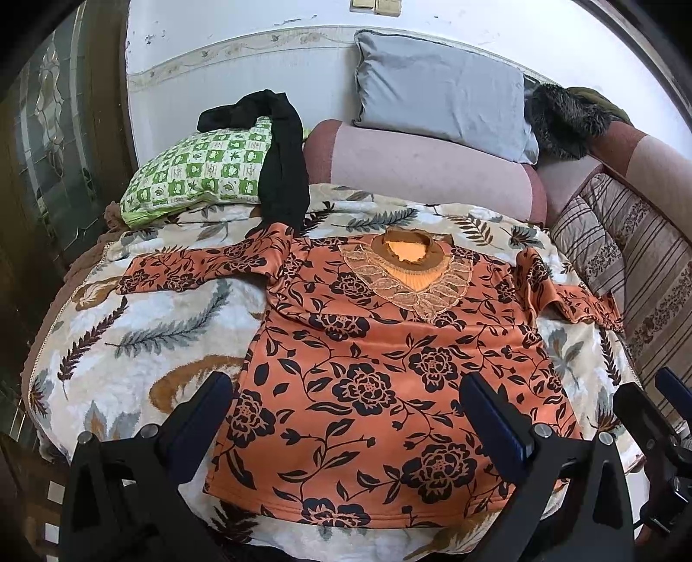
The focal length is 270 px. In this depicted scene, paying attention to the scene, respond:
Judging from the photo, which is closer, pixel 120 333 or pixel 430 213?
pixel 120 333

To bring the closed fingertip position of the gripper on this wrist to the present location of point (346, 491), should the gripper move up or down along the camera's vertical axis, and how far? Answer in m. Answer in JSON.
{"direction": "down", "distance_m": 0.159}

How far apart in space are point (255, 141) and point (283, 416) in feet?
2.006

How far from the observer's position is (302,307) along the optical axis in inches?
15.78

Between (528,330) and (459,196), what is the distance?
456mm

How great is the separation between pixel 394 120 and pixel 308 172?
1.030 ft

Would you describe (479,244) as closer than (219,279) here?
No

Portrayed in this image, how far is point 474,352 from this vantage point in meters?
0.361

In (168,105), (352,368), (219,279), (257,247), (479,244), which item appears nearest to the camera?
(352,368)

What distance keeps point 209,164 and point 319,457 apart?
621 mm

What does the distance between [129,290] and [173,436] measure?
50.2 centimetres

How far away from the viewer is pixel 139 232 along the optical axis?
51.2cm

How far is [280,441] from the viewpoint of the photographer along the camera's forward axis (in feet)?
0.832

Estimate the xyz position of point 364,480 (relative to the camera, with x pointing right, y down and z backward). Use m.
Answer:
(0.020, 0.183, -0.219)

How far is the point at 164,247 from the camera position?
0.502 m

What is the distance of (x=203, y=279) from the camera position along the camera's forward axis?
39.5 cm

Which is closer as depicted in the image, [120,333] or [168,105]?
[120,333]

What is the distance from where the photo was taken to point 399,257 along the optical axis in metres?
0.520

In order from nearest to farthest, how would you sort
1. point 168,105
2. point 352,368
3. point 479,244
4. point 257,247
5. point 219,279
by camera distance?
point 352,368 < point 219,279 < point 257,247 < point 479,244 < point 168,105

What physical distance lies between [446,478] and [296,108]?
1.078m

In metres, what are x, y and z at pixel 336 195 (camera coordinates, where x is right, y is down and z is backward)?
(-0.021, -0.264, -0.654)

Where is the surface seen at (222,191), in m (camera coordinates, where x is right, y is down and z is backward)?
(-0.288, -0.249, -0.543)

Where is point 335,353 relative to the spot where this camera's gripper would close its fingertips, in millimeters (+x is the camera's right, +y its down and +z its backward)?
(-11, 39, -206)

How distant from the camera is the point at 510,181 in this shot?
64.6cm

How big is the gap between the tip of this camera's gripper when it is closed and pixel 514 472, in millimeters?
93

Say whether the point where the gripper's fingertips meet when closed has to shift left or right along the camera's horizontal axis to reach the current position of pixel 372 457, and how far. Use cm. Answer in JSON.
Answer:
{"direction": "right", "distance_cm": 2.8}

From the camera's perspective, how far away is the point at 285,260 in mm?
437
